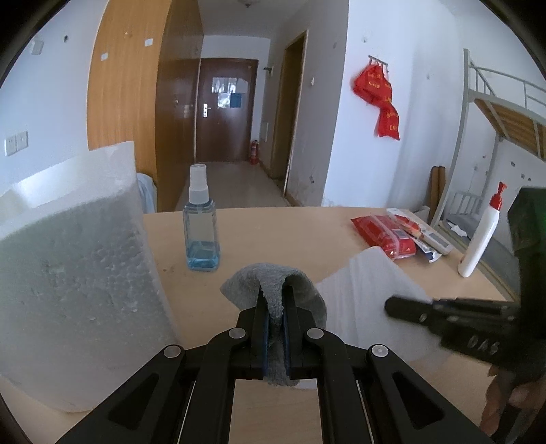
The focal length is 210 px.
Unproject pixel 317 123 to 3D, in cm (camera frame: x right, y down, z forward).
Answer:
(36.7, -95.4, 155.3)

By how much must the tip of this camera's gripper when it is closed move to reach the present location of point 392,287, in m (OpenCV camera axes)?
(0.103, 0.008, 0.027)

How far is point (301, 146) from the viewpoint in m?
1.90

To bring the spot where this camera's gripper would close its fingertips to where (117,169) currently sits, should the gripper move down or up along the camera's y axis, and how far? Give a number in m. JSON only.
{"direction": "up", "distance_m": 0.064}

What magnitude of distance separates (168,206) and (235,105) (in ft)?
8.42

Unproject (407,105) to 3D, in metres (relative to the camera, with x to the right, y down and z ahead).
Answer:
(1.160, -1.148, 1.283)

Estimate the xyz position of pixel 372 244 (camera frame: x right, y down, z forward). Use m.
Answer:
(0.165, 0.011, 0.325)

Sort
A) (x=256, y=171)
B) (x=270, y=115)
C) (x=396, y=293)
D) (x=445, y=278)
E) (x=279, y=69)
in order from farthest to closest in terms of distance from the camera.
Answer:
(x=256, y=171), (x=270, y=115), (x=279, y=69), (x=445, y=278), (x=396, y=293)

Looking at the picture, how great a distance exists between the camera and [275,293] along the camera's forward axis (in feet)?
0.32

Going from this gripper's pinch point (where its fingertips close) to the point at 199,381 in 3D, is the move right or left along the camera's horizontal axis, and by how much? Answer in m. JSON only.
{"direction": "left", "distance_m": 0.022}

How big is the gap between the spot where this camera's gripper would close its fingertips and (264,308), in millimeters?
37

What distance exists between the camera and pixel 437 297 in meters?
0.24

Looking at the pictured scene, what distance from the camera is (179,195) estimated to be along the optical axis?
2.16 m

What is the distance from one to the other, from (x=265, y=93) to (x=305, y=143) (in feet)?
6.76

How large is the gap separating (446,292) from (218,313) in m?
0.34

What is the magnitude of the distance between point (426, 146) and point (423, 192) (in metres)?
0.55

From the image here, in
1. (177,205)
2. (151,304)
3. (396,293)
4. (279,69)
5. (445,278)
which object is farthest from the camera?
(279,69)

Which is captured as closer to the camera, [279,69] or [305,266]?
[305,266]

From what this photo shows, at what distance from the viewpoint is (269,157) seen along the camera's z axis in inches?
118.21

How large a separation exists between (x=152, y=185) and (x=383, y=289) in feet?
4.98

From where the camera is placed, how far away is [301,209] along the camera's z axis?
1.399 ft

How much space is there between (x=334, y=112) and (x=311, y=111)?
0.42 metres

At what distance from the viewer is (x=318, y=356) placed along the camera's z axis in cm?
6.8

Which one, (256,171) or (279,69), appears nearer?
(279,69)

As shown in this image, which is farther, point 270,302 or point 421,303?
point 421,303

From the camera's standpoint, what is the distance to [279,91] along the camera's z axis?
2328mm

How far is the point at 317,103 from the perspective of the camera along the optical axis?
4.946 feet
